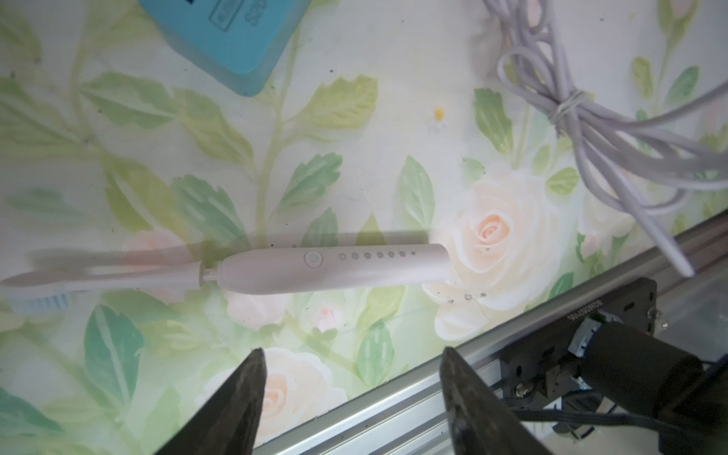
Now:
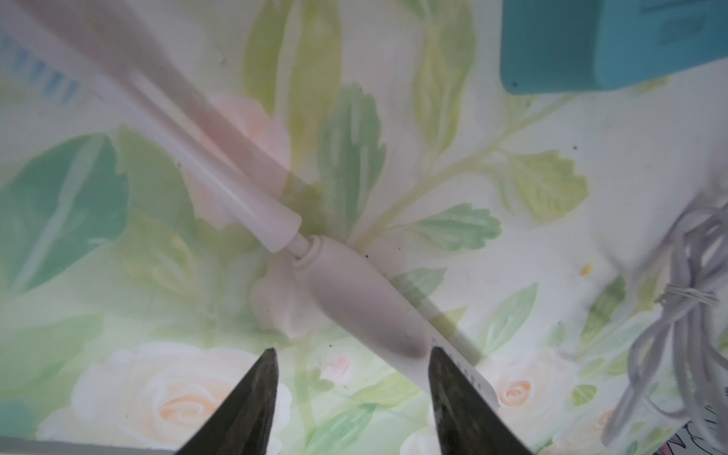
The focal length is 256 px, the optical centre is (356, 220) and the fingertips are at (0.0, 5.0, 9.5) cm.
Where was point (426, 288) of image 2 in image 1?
[330, 228]
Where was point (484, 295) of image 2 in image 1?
[377, 197]
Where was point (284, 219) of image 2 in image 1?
[191, 269]
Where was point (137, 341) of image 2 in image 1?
[199, 386]
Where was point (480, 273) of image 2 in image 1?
[357, 189]
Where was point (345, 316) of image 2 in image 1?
[277, 288]
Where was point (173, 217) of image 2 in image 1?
[158, 313]
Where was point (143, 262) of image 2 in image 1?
[165, 345]
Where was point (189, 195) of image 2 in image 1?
[155, 297]
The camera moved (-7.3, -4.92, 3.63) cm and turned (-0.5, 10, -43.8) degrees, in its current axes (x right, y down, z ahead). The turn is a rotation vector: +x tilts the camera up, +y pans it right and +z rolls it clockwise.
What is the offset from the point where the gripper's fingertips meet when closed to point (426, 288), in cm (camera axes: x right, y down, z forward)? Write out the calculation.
Match in image 1: (330, 228)
Lens distortion: small
With the camera's turn undone = (330, 228) rotated by (0.5, -10, 43.8) degrees = (291, 189)
Parallax in x = 291 - 426 = -135 px
Pixels from centre = 291 - 356 = -65 px
Depth = (focal length * move right - pixels from centre * move ahead) / parallax = (256 * (-7.3) - (-65) * 3.63) / (-135) = (-1868.8 - (-235.95)) / (-135) = -1632.85 / (-135) = 12.1 cm
Right of the camera ~ 3.3 cm
Down from the camera ~ 3.0 cm
Offset = (right, down, depth) - fingertips = (3.3, 3.0, 12.1) - (0.0, 5.0, 9.5) = (3.3, -2.0, 2.6) cm
Would closing now pinch that exact spot? no
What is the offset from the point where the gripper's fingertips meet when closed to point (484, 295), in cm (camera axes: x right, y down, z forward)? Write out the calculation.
Match in image 1: (377, 197)
Lens distortion: small
With the camera's turn undone = (377, 197) rotated by (0.5, -10, 43.8) degrees = (347, 200)
Parallax in x = 347 - 484 = -137 px
Pixels from centre = 347 - 356 = -9 px
Depth = (focal length * move right - pixels from centre * move ahead) / parallax = (256 * (-7.3) - (-9) * 3.63) / (-137) = (-1868.8 - (-32.67)) / (-137) = -1836.13 / (-137) = 13.4 cm
Right of the camera ~ 6.7 cm
Down from the camera ~ 3.7 cm
Offset = (right, down, depth) - fingertips = (6.7, 3.7, 13.4) - (0.0, 5.0, 9.5) = (6.7, -1.3, 3.9) cm
Would closing now pinch that exact spot? no
